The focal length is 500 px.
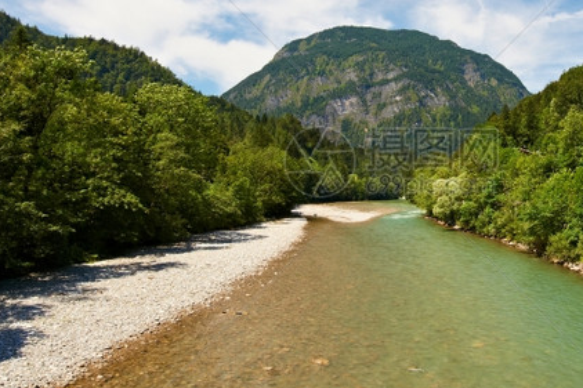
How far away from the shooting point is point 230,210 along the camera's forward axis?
194 ft

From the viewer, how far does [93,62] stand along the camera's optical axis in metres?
36.8

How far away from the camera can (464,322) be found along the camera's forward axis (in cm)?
2036

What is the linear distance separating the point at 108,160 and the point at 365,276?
18120 mm

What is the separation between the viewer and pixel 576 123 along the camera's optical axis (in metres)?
64.4

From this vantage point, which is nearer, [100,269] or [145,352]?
[145,352]

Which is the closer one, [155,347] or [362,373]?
[362,373]

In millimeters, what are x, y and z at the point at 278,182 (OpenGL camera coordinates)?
(-1177, 1877, -79336)

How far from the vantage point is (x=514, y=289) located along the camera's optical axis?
85.1ft

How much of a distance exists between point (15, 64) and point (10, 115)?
4000 mm

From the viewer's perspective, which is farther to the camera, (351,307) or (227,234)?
(227,234)

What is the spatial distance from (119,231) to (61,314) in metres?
17.3

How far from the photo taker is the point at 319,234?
5775 centimetres

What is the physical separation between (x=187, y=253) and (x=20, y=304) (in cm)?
1696

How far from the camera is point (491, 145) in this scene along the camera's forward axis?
228 feet

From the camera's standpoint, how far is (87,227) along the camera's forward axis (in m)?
37.0

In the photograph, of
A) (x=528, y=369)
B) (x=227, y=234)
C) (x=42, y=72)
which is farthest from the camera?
(x=227, y=234)

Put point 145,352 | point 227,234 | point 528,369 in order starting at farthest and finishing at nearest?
1. point 227,234
2. point 145,352
3. point 528,369

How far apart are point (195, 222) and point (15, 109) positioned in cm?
2516

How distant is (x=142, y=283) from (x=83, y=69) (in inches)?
595

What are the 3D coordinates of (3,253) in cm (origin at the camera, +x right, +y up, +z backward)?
(-1297, -265, -2695)

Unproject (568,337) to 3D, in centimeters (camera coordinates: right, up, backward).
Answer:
(1069, -556, -1778)

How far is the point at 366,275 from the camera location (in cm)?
3128
